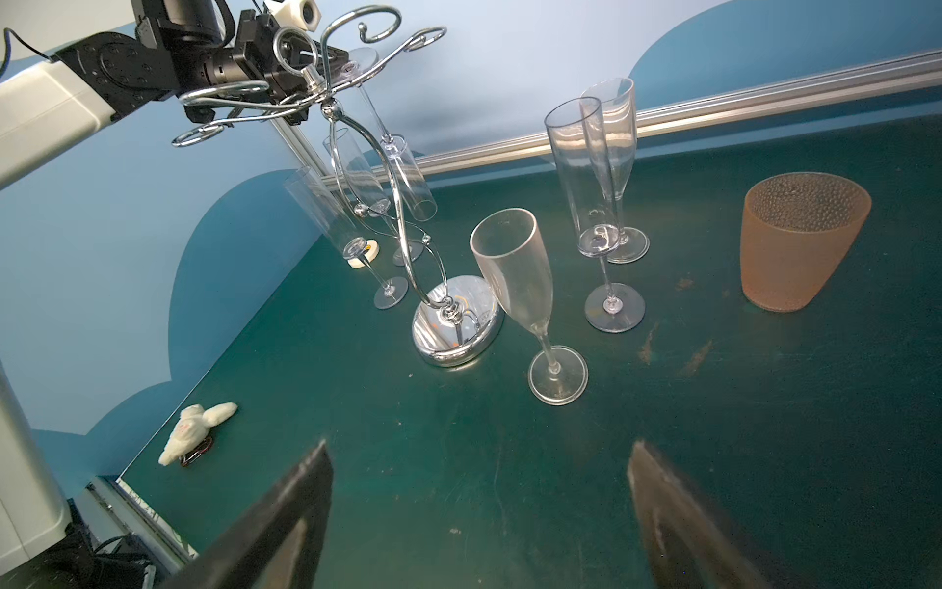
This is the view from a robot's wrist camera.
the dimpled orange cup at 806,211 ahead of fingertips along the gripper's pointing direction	23.5 cm
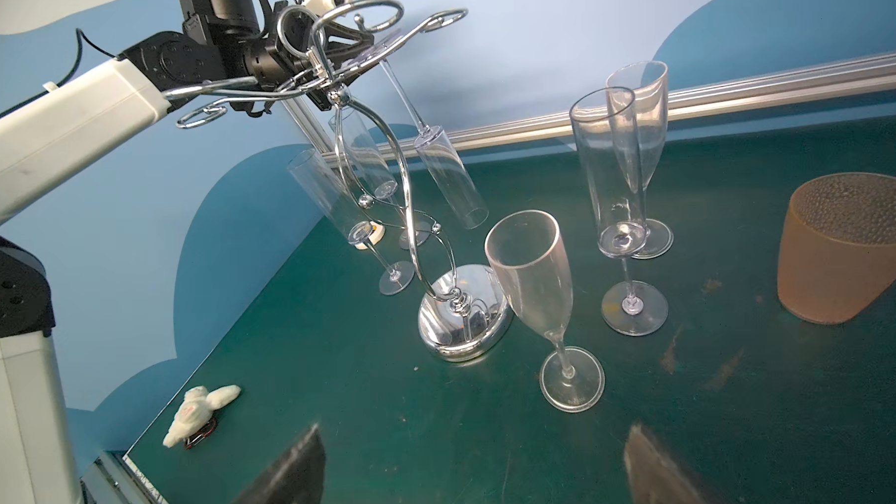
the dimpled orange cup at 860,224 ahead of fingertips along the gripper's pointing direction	19.4 cm
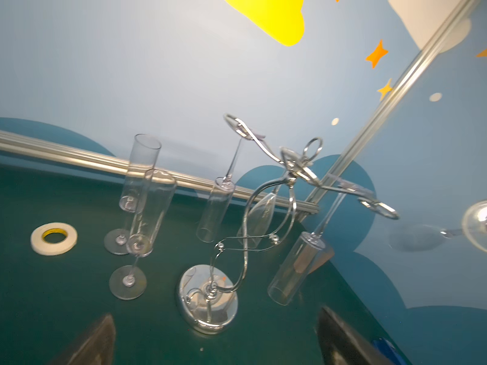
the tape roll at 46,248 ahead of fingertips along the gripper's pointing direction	24.6 cm
